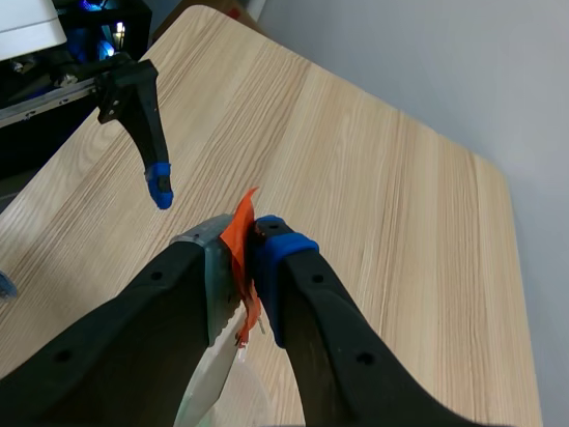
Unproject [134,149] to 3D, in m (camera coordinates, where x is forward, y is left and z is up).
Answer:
(0.443, 0.163, 0.069)

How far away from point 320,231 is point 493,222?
0.32 m

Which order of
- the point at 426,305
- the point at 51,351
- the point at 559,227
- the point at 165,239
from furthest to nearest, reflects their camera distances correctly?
the point at 559,227
the point at 426,305
the point at 165,239
the point at 51,351

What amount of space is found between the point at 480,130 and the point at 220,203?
20.19 inches

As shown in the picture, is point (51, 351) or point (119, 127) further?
point (119, 127)

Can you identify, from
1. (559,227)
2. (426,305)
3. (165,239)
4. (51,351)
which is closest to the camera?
(51,351)

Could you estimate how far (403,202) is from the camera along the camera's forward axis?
0.57m

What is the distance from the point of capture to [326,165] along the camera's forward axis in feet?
1.80

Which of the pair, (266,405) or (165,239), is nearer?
(266,405)

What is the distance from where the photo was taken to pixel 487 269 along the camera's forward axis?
557mm

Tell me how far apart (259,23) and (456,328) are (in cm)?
85.3

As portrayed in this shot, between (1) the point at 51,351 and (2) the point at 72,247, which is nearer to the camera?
(1) the point at 51,351

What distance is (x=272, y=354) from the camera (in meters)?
0.38

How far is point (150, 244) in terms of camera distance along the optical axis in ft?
1.29

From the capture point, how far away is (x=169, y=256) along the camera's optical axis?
9.6cm

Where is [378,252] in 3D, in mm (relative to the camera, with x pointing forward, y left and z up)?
(498, -116, -48)

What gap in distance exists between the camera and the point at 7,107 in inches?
8.85

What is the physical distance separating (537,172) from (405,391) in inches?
29.18

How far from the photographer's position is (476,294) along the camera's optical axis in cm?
52.3

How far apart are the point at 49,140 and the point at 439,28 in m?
0.99

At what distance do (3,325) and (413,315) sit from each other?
399mm

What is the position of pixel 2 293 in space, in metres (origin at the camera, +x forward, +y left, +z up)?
(0.202, 0.142, -0.041)

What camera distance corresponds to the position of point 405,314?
18.21 inches
